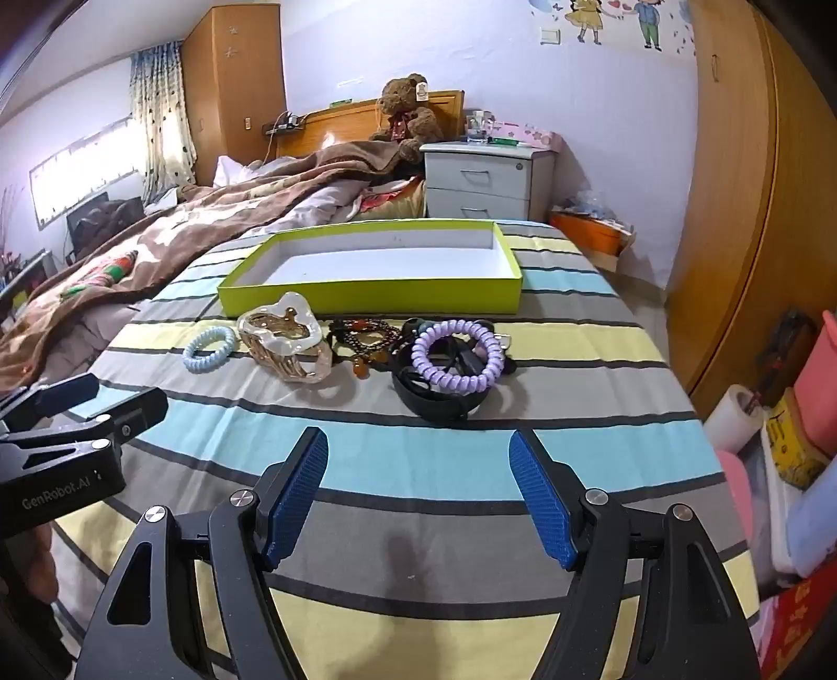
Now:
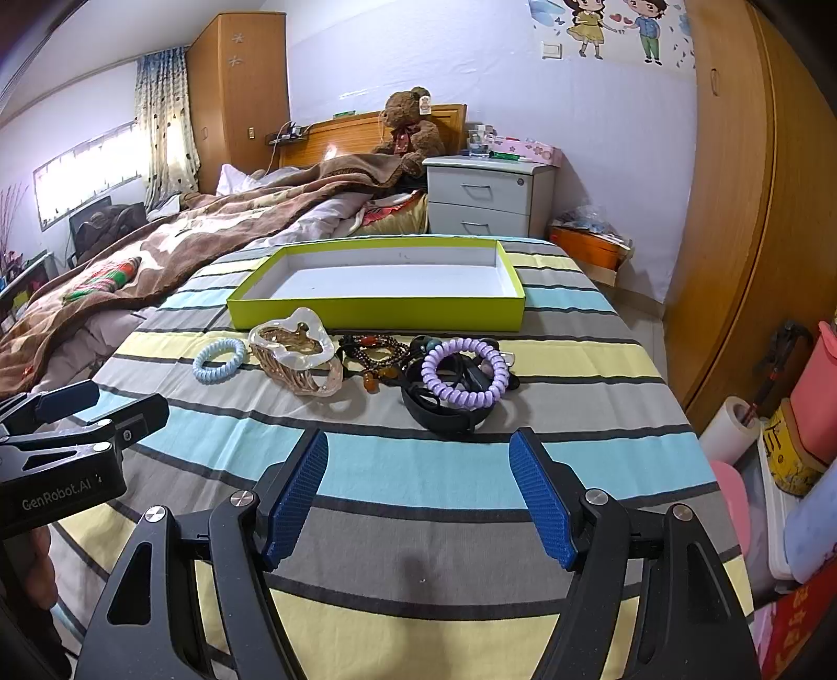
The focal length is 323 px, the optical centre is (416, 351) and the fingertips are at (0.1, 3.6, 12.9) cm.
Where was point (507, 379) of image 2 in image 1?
[502, 362]
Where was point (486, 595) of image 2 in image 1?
[478, 592]
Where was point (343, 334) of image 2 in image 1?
[334, 319]
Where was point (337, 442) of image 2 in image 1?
[325, 430]
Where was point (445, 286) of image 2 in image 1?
[440, 269]
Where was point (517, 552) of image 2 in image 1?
[512, 547]
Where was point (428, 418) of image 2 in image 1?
[419, 403]
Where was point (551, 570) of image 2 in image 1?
[548, 567]
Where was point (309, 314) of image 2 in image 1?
[298, 298]
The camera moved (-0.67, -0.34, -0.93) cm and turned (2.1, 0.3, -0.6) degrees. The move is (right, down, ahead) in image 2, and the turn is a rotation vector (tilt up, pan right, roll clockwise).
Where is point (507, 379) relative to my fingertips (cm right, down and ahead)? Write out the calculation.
Same point in image 1: (502, 362)
Lens distortion: small
With the camera's turn undone = (502, 362) rotated by (-2.1, -0.3, 0.6) degrees = (500, 375)
Disparity in x = 500 - 507 = -7 px, too small to triangulate
Depth by eye ≈ 18.8 cm
Right of the camera ≈ 5.5 cm
Down from the camera ≈ 1.7 cm
Offset = (right, down, depth) - fingertips = (5.5, 1.7, 18.8) - (0.1, 3.6, 12.9) = (5.4, -1.9, 5.9) cm
Would the fingertips close on that exact spot? no
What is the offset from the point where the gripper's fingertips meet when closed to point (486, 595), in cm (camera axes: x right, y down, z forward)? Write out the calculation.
Same point in image 1: (478, 592)
Lens distortion: too large to triangulate
Depth by eye ≈ 11.2 cm
Right of the camera ≈ 3.1 cm
Down from the camera ≈ 10.9 cm
Offset = (right, down, depth) - fingertips = (3.1, 10.9, 11.2) - (0.1, 3.6, 12.9) = (3.0, 7.3, -1.7) cm
Would the fingertips close on that exact spot? no
